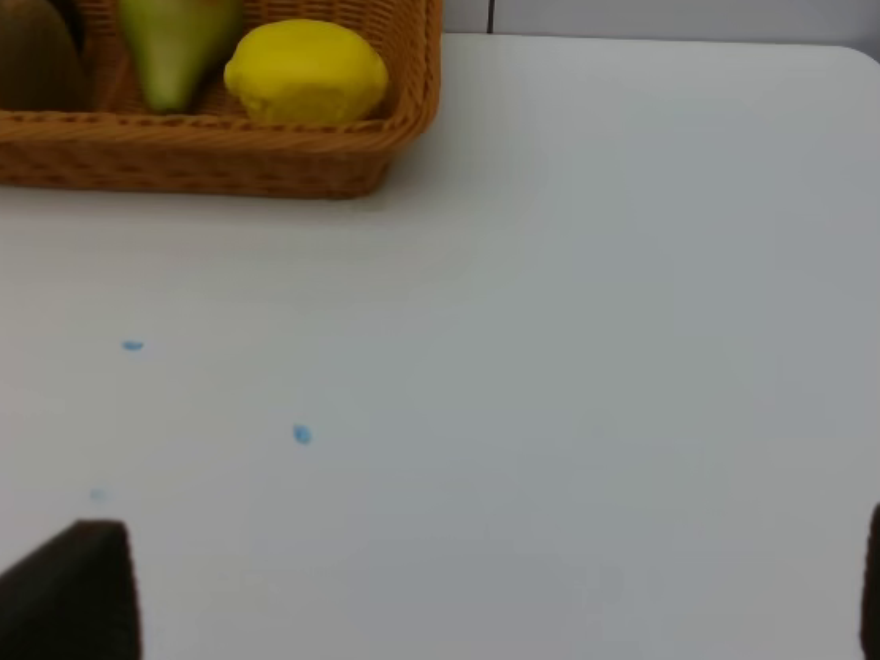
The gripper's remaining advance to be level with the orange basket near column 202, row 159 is 0.406 m.
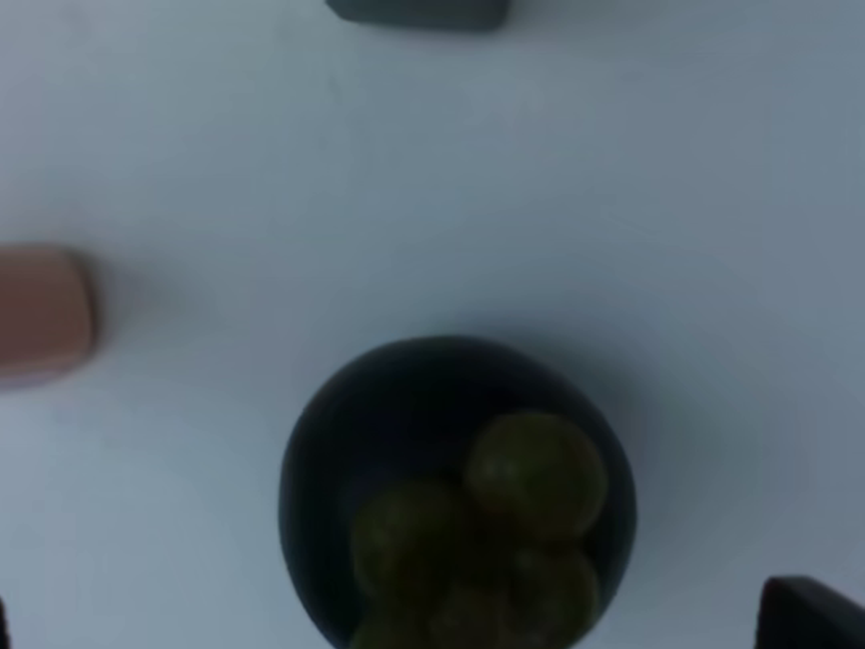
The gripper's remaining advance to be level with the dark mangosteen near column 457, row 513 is 0.028 m.
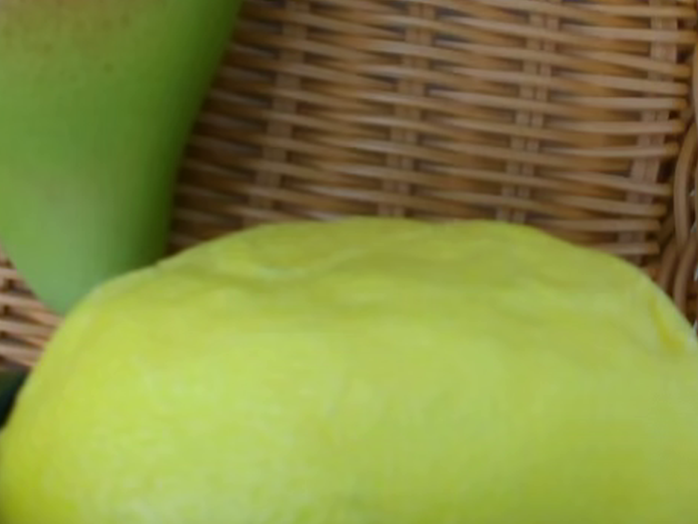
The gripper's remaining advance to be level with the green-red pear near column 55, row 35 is 0.036 m.
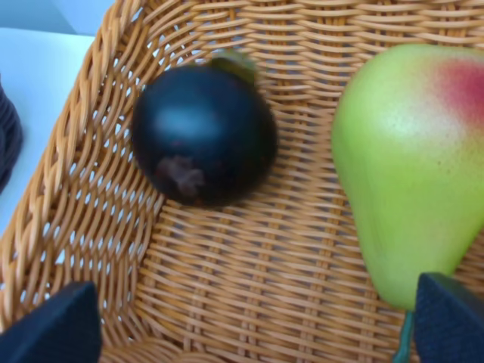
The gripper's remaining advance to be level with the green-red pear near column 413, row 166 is 0.049 m.
